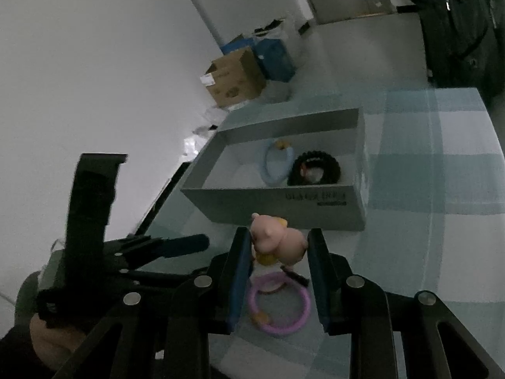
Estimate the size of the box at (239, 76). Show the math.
Real span ≈ 28.9 cm
Edges: (208, 91), (259, 67)
Span in pixels = √((259 - 208)² + (91 - 67)²) = 56 px
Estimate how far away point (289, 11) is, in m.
1.929
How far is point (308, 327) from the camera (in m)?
0.156
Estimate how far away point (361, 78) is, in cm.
116.2
